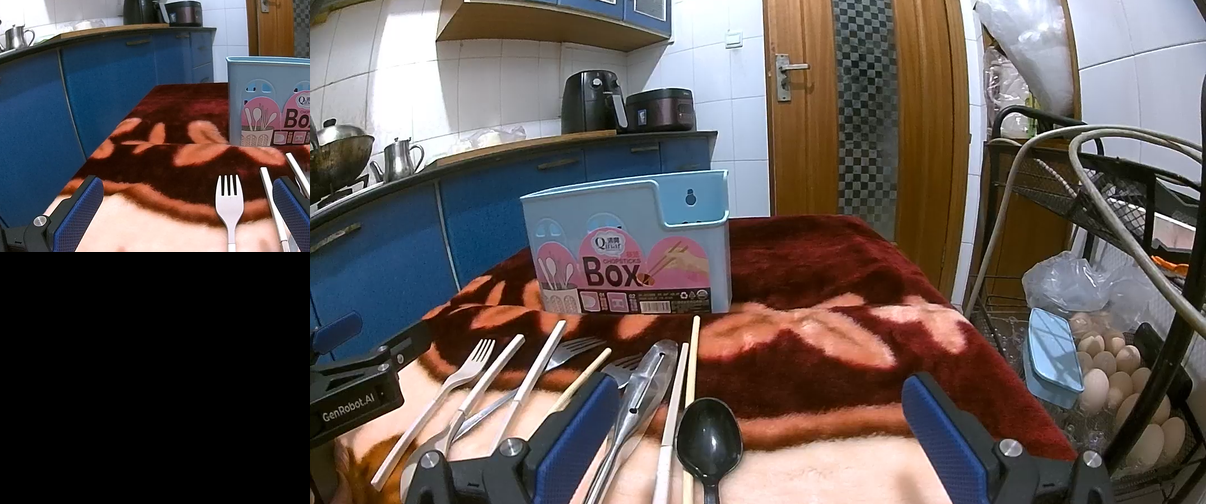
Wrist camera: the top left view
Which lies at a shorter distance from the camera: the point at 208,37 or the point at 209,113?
The point at 209,113
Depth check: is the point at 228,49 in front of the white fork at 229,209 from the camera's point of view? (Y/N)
N
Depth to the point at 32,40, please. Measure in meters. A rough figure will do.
Roughly 0.76 m
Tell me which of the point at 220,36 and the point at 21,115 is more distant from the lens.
The point at 220,36
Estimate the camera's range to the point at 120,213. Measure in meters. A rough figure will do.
Roughly 0.18 m
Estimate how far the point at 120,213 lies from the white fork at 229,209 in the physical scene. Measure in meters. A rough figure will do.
Roughly 0.10 m
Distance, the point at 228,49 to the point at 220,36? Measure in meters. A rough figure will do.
Roughly 0.12 m
